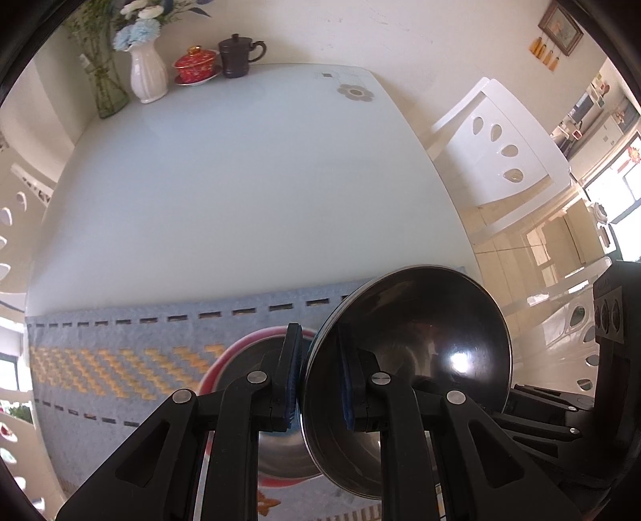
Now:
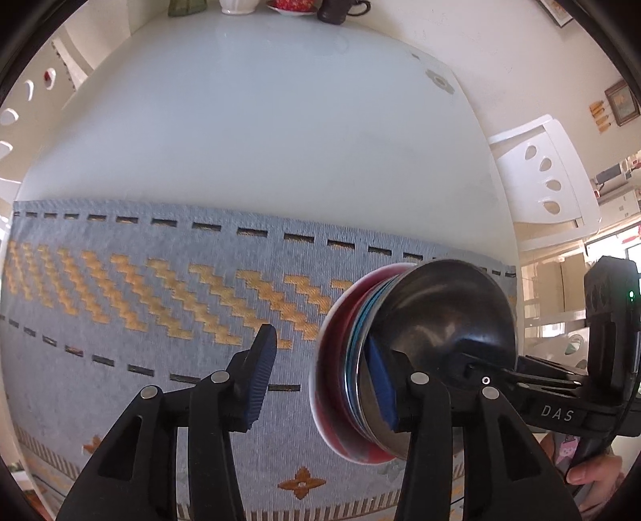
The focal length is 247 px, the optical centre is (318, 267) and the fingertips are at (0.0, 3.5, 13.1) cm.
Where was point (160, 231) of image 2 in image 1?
[122, 328]
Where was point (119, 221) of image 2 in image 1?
[97, 325]
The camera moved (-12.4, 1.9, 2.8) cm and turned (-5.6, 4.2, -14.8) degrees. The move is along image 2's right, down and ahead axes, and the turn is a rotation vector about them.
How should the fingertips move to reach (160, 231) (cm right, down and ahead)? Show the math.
Match in image 1: (122, 328)
Lens distortion: too large to triangulate
Depth ~ 17.7 cm
Right of the camera ~ -13.4 cm
Down from the camera ~ -3.1 cm
Offset = (right, down, depth) - fingertips = (-13.4, -3.1, 17.7) - (0.0, 3.5, 13.1) = (-13.4, -6.6, 4.6) cm
Between the fingers? no
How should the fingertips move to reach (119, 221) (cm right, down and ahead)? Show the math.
Match in image 1: (97, 325)
Lens distortion: too large to triangulate
Depth ~ 16.6 cm
Right of the camera ~ -17.9 cm
Down from the camera ~ -4.1 cm
Offset = (right, down, depth) - fingertips = (-17.9, -4.1, 16.6) - (0.0, 3.5, 13.1) = (-17.9, -7.6, 3.5) cm
Between the fingers? no
